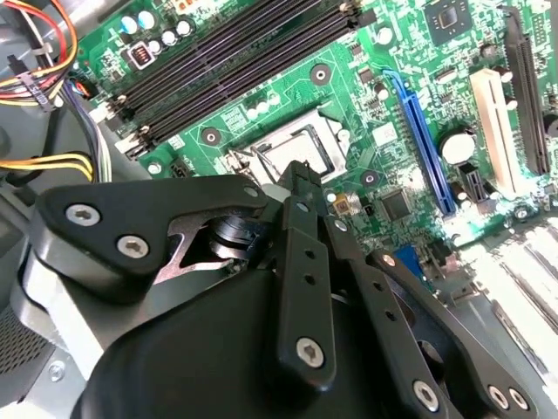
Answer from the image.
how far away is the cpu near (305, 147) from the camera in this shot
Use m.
About 0.210 m.
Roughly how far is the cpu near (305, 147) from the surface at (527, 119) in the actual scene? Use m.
About 0.128 m.
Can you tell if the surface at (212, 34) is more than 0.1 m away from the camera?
Yes.
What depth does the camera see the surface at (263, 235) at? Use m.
About 0.116 m.
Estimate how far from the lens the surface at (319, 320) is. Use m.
About 0.073 m.
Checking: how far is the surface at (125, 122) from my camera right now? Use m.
About 0.189 m.
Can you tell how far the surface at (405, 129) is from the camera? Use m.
About 0.211 m.
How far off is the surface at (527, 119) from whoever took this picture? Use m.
About 0.196 m.
